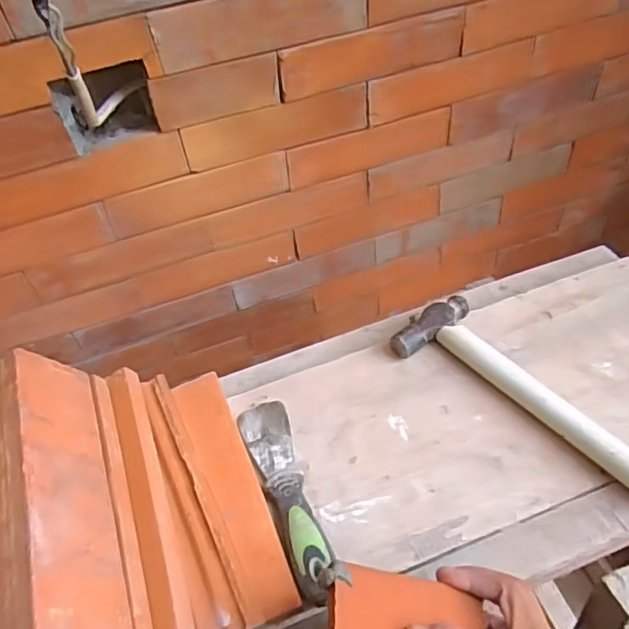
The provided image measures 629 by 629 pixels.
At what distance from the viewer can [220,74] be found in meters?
0.608

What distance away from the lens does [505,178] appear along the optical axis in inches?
34.15

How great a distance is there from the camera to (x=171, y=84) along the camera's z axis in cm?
59.8

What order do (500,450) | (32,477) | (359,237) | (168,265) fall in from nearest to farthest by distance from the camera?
(32,477) → (500,450) → (168,265) → (359,237)

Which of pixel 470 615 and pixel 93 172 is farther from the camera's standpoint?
pixel 93 172

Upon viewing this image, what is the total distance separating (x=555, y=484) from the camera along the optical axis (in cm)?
46.8

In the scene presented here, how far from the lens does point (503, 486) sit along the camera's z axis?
0.462 m

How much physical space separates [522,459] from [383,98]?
1.498ft

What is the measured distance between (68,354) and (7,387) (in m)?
0.444

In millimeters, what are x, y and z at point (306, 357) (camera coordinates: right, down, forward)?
(-9, 45, 584)

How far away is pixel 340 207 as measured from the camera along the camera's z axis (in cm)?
80.3

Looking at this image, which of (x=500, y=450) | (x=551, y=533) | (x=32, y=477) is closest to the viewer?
(x=32, y=477)

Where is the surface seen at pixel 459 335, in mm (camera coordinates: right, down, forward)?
(140, 21, 541)

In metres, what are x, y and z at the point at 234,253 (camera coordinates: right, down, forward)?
(-0.114, -0.087, 0.797)

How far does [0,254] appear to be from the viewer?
2.196 ft

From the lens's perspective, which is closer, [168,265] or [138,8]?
[138,8]

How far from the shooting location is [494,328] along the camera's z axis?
56.4cm

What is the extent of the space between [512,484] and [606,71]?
62.9 cm

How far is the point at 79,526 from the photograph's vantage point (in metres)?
0.352

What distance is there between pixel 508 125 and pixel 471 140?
0.057 m

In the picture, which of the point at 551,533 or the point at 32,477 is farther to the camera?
the point at 551,533

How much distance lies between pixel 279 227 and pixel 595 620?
1.895 ft
